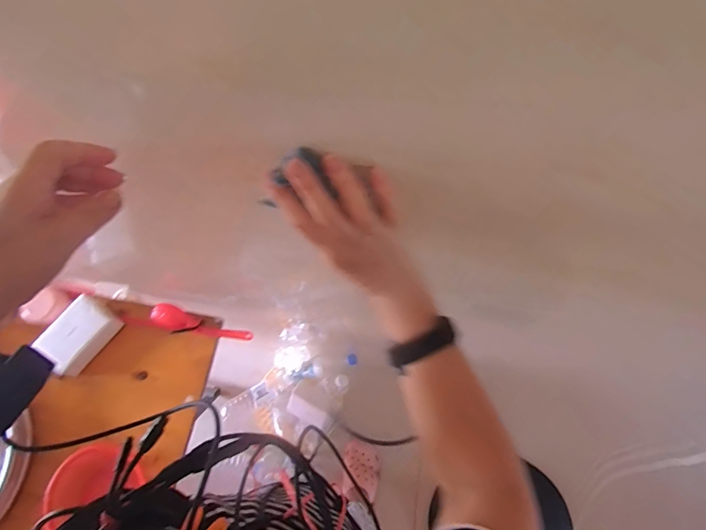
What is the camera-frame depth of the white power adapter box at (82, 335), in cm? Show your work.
Edge pixels: (112, 312), (52, 373)
Actual size across the line of sight ≈ 17.0 cm
Size in pixels = sqrt((112 - 52)^2 + (373 - 312)^2) = 86 px
Focal length ≈ 440 px
Depth = focal length * actual size / size in pixels = 440 * 17.0 / 86 = 87.0 cm
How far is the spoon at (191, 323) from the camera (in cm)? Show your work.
Edge pixels: (153, 307), (250, 340)
Actual size across the line of sight ≈ 21.0 cm
Size in pixels = sqrt((250 - 153)^2 + (340 - 307)^2) = 102 px
Depth = focal length * actual size / size in pixels = 440 * 21.0 / 102 = 90.6 cm
